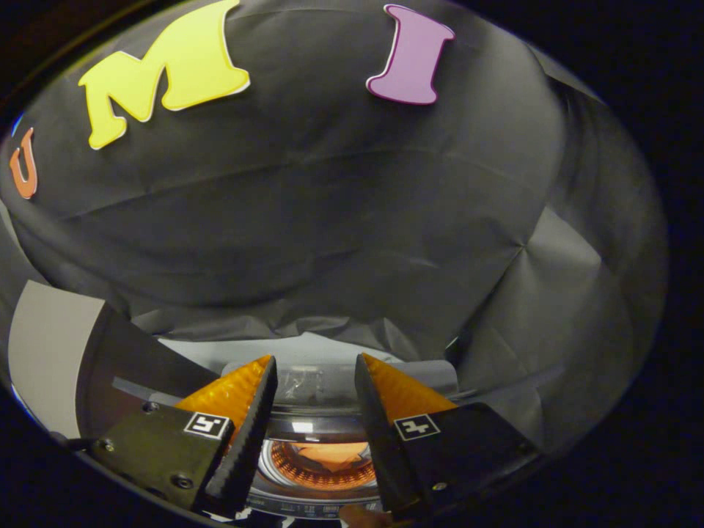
> What's the z-distance of the spot at pixel (515,257) from the camera in metres?
0.474
> Say which is more distant from the camera: the spot at pixel (430,174) or the spot at pixel (279,111).
spot at pixel (430,174)
> I'd like the distance from the camera to the spot at pixel (314,235). Use metres.
0.576
> Tell me the distance from the camera to the spot at pixel (235,218). Use metres.
0.472
